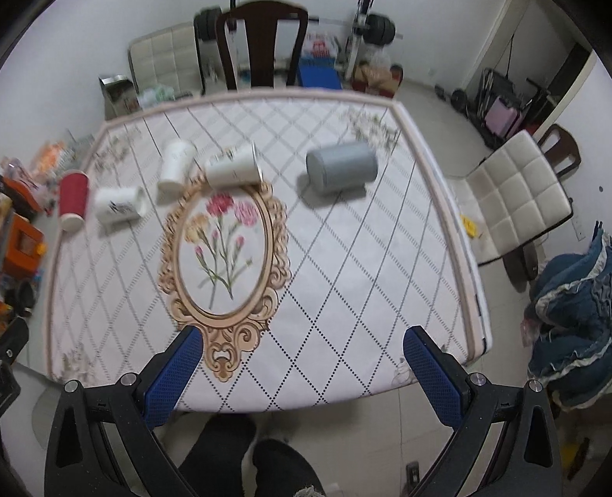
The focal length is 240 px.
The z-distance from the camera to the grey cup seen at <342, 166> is 37.0 centimetres.
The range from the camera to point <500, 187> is 75.0 centimetres.
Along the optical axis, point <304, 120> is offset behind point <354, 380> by 20.2 centimetres.
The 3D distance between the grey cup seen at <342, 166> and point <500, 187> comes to 87.8 centimetres.
